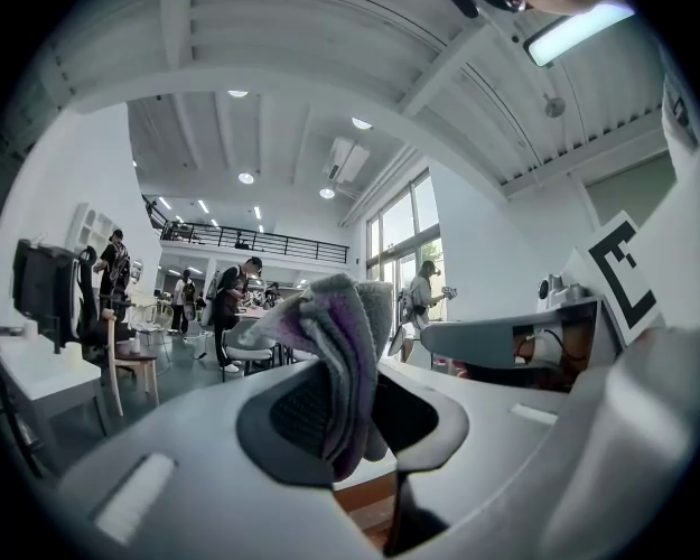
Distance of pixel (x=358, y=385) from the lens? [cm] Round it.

Roughly 8 cm from the viewpoint.

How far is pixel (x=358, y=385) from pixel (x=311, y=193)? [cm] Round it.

Roughly 684 cm in a straight line.

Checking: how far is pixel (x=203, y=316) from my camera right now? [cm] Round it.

About 178 cm from the camera.

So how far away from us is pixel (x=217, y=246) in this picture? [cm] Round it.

Somewhere near 493 cm.

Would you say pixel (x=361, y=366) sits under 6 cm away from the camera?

no

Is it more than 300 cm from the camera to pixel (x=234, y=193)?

yes

